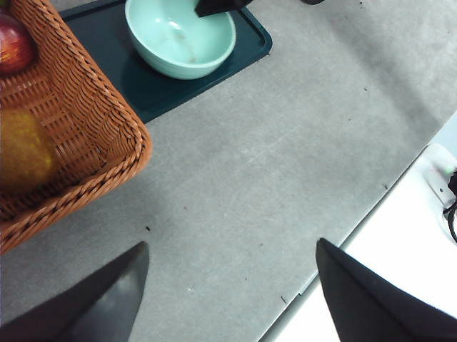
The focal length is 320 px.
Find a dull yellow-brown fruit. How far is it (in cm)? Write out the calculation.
Location: (27, 152)
Edges: (28, 112), (28, 191)
Apparent size = 191 - 112 = 79 px
Physical size ≈ 7.0 cm
Depth = focal length · physical size / apparent size = 320 · 7.0 / 79 = 28.4 cm
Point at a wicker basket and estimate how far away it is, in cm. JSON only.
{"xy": [102, 140], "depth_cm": 32.0}
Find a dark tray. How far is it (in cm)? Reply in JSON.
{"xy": [97, 23], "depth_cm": 39.0}
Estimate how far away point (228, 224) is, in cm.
35.1
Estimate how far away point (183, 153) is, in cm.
36.5
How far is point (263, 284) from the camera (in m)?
0.339
